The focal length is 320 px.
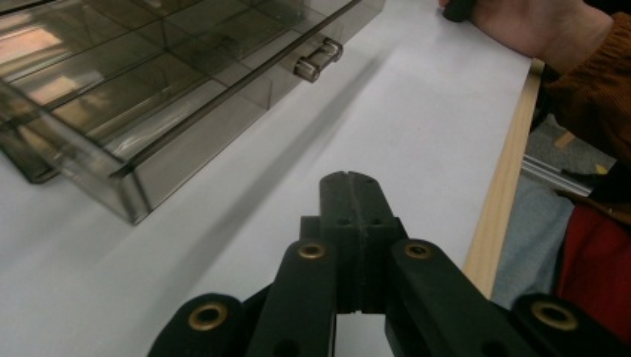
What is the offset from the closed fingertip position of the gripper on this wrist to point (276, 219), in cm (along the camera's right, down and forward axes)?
(-2.9, 1.3, 4.9)

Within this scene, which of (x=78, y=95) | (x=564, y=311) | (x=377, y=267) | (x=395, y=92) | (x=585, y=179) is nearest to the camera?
(x=564, y=311)

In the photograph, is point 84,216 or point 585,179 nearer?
point 84,216

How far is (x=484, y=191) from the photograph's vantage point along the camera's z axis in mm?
197

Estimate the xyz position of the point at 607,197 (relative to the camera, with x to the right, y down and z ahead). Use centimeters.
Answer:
(35.6, 2.2, 39.0)

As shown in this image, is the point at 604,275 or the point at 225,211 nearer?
the point at 225,211

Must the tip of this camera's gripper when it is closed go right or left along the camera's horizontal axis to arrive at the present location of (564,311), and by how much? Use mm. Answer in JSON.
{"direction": "right", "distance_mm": 34}

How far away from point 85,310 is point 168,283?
30mm

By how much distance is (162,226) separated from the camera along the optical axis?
15.0 centimetres

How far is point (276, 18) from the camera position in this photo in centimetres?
25.4

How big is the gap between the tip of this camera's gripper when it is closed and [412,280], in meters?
0.05

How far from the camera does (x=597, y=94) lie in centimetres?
28.3

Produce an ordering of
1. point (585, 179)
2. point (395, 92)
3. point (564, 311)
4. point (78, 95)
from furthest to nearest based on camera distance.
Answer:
1. point (585, 179)
2. point (395, 92)
3. point (78, 95)
4. point (564, 311)

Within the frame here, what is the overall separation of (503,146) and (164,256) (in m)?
0.22

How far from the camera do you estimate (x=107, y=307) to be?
4.97 inches

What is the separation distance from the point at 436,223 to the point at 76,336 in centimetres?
16.9

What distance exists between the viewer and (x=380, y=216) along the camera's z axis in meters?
0.08

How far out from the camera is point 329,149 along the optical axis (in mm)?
197

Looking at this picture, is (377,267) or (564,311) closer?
(564,311)

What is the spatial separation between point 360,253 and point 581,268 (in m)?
0.30

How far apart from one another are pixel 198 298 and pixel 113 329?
0.09 metres

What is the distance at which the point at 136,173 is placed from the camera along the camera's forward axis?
9.7 cm

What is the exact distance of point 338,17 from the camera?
7.10 inches

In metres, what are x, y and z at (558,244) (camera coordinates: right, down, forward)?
(0.229, 0.062, 0.302)

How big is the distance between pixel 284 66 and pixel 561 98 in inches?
11.80

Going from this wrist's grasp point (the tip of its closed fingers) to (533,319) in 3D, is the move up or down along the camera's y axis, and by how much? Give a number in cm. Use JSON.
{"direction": "down", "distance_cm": 1.7}

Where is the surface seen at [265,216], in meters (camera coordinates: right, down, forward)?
(-0.025, 0.019, 0.162)
